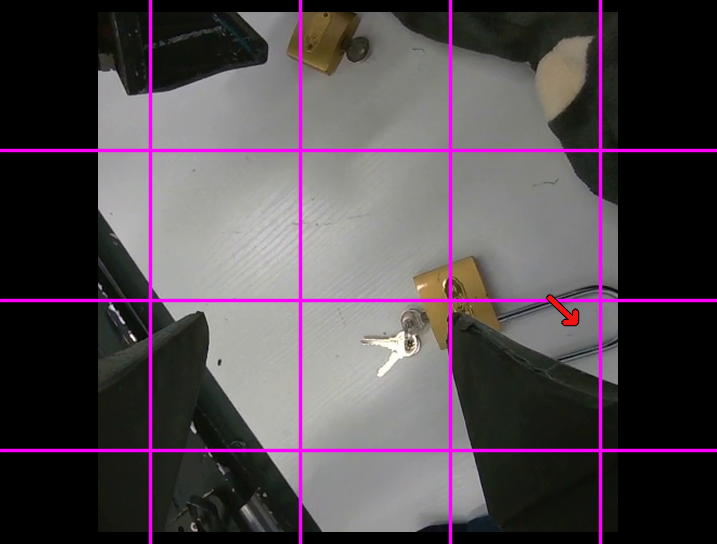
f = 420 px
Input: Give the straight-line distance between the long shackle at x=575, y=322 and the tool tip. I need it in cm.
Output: Approx. 22.0 cm.
